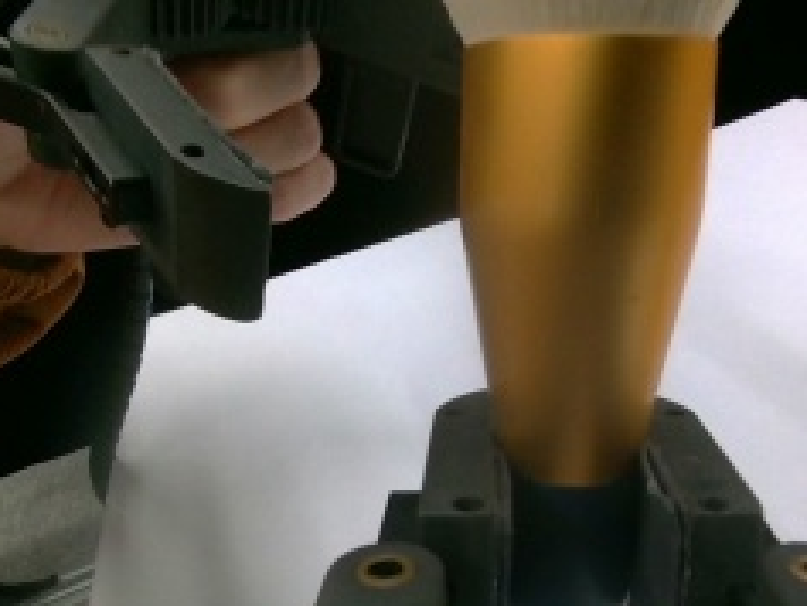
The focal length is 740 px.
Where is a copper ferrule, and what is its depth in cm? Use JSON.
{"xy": [587, 103], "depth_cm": 6.5}
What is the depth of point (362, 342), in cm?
38.7
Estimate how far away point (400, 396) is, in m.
0.34
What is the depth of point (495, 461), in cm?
8.8
